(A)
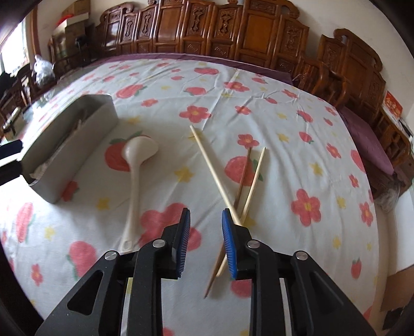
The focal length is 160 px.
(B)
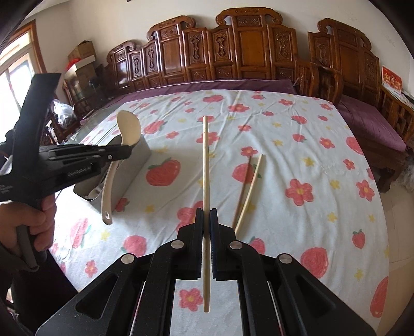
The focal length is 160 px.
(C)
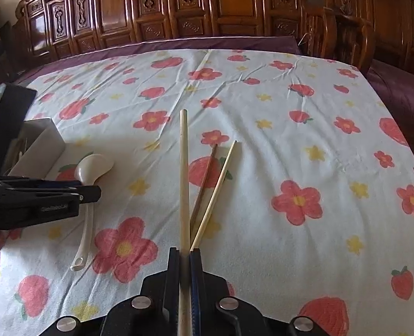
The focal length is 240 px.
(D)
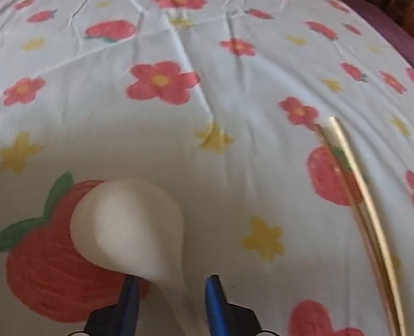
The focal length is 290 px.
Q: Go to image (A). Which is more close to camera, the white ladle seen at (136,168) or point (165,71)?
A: white ladle seen at (136,168)
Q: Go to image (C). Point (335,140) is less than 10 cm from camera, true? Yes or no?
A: No
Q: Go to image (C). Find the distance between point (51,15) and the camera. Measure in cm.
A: 117.3
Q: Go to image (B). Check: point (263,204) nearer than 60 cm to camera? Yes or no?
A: Yes
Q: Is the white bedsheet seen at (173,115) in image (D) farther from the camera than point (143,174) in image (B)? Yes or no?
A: No
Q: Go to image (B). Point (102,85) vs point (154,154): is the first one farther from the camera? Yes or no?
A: Yes
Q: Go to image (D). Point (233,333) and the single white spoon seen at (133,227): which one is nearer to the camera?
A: point (233,333)
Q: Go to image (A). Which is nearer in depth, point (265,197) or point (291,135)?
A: point (265,197)
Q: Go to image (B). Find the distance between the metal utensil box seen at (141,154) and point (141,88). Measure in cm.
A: 148.1
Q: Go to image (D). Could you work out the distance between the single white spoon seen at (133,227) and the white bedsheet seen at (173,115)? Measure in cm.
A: 9.5
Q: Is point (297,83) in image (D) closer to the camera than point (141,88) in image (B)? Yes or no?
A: Yes
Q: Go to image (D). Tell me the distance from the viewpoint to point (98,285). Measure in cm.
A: 12.2
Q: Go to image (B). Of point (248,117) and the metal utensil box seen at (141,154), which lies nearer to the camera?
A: metal utensil box seen at (141,154)
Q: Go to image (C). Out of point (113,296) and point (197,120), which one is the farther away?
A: point (197,120)
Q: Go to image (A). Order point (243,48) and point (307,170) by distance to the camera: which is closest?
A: point (307,170)
